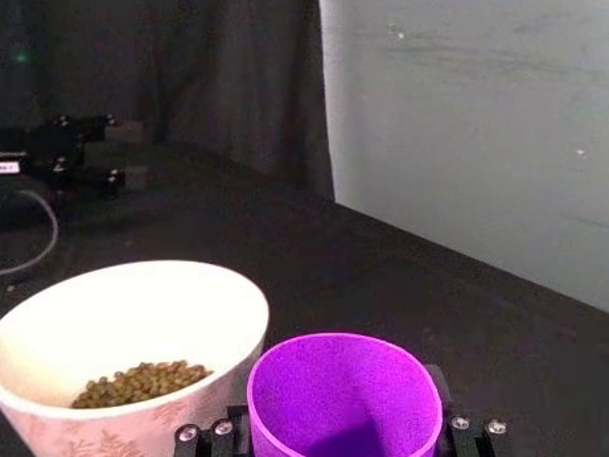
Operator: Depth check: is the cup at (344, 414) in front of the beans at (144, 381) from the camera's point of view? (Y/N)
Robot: Y
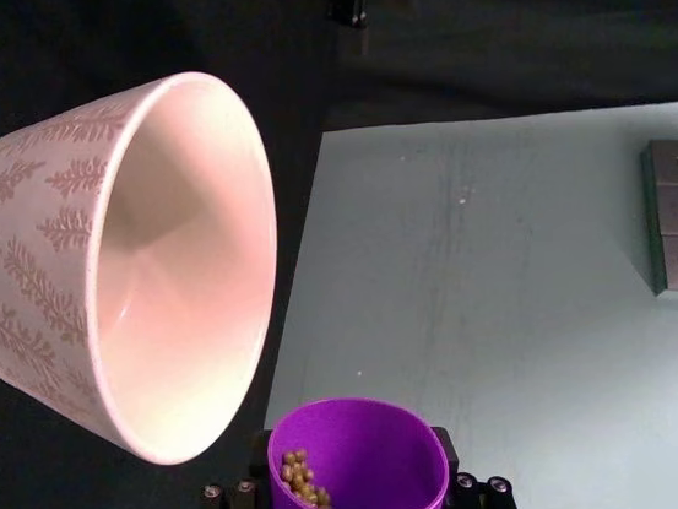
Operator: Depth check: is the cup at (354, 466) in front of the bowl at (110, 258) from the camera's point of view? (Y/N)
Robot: Y
